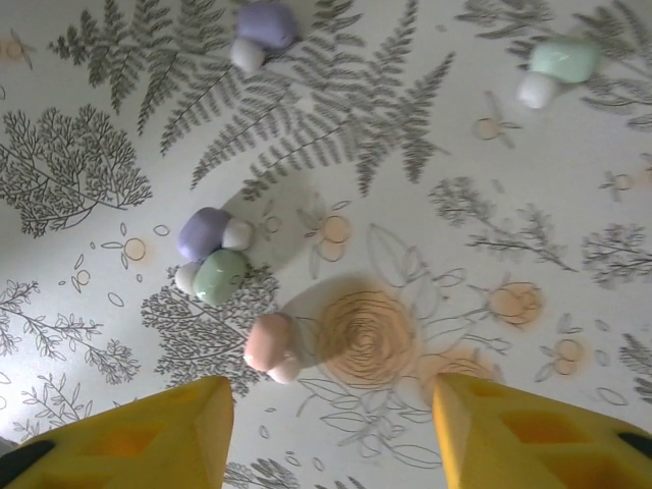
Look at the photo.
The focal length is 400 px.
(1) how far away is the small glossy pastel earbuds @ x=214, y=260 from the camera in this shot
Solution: Roughly 5.7 inches from the viewpoint.
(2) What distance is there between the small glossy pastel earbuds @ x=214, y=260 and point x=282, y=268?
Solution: Roughly 1.0 inches in a straight line.
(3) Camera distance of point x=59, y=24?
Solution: Somewhere near 6.3 inches.
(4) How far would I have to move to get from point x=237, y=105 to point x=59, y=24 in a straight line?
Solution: About 3.2 inches.
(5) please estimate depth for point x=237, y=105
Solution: About 6.1 inches.
